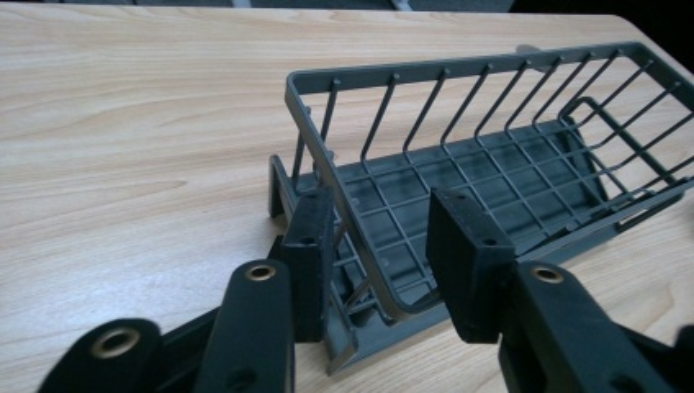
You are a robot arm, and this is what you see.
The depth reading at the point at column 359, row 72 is 5.5 inches.
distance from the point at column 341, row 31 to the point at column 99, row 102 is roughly 8.1 inches
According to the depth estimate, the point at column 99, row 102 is 8.9 inches from the camera.
